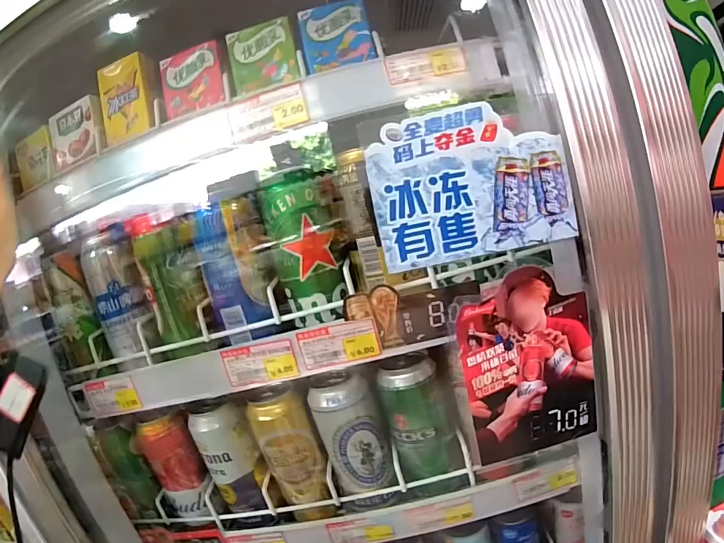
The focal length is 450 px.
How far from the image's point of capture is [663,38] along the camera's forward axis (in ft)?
0.794

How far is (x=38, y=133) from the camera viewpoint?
15.54 inches

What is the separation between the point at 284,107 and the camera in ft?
1.184

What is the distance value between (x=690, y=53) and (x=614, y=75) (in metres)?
0.166

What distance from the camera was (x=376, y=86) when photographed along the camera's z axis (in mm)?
356

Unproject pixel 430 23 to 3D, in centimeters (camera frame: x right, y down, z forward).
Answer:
(31.2, -123.7, 197.2)

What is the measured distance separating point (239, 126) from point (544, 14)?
25.9cm

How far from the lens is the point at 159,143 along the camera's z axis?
383 millimetres

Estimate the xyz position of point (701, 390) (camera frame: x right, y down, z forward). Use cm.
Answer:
(27.4, 9.6, 27.9)

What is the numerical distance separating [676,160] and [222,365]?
41.3 centimetres

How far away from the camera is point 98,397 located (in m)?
0.403

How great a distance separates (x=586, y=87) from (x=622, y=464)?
29.1 cm

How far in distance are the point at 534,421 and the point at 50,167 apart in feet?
1.731

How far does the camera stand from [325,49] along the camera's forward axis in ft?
1.259

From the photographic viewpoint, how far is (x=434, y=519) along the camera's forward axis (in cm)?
41.5

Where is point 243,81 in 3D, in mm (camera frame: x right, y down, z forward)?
(-114, -178, 388)

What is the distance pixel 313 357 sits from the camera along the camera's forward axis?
0.389 metres

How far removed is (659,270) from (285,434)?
37.6cm
